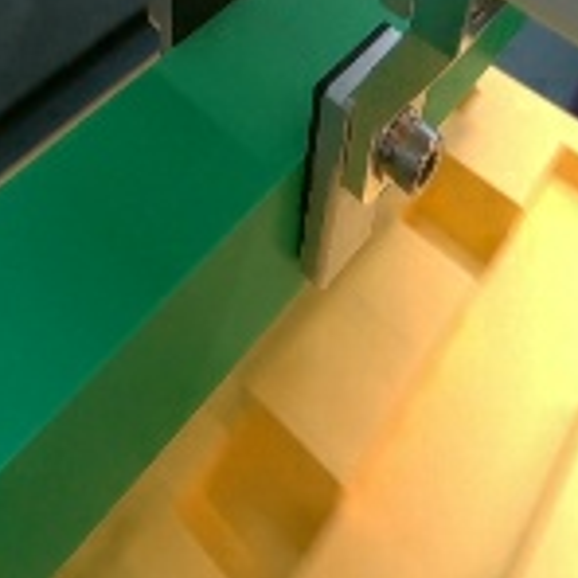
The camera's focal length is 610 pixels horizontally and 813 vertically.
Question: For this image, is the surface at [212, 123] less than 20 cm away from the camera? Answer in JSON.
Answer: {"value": true}

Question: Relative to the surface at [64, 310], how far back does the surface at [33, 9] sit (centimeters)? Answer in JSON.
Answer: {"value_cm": 18.5}

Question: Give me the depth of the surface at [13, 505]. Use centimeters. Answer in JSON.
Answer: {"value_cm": 9.1}

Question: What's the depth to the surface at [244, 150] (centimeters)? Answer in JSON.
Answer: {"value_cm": 12.0}

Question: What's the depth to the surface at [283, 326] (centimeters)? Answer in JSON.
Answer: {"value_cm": 17.8}

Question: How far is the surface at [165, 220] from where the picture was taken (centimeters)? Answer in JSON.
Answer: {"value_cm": 11.0}

